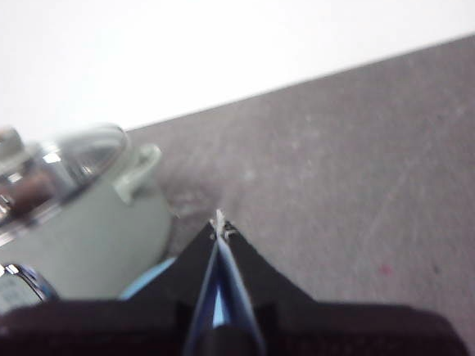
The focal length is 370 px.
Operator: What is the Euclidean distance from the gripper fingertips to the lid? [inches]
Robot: 16.1 inches.
